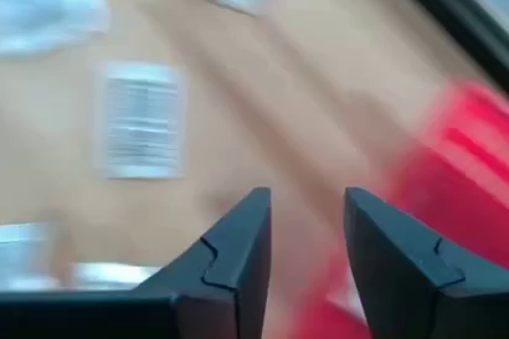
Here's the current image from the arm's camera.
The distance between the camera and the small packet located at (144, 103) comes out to 21 centimeters.
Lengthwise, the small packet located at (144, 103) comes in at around 6 centimeters.
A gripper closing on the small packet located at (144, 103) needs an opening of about 4 centimeters.
